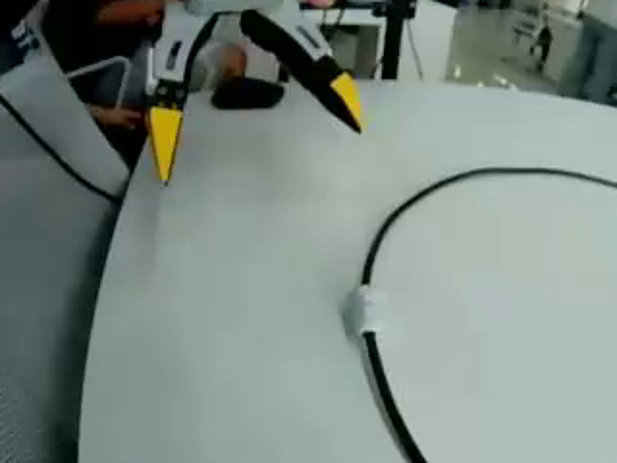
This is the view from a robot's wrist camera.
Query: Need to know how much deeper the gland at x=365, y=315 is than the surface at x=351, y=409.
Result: approx. 48 mm
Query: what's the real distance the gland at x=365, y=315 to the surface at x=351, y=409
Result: approx. 65 mm
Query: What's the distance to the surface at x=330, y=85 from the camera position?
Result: approx. 309 mm
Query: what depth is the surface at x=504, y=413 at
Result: approx. 192 mm
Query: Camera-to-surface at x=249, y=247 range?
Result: approx. 301 mm
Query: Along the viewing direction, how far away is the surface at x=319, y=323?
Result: approx. 246 mm
